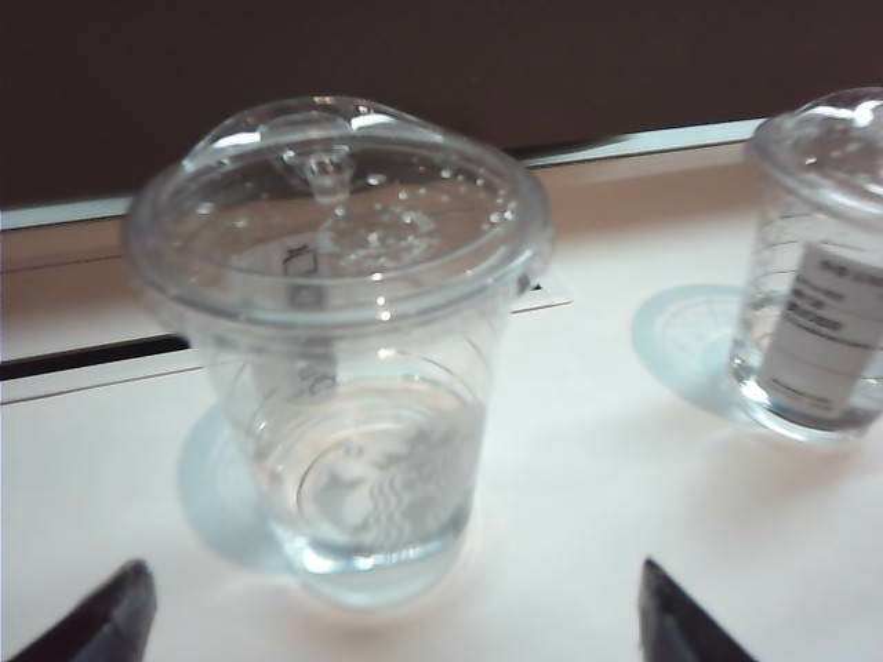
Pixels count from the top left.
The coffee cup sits 27.7 centimetres from the camera.
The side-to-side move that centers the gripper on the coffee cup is 4.0 centimetres left.
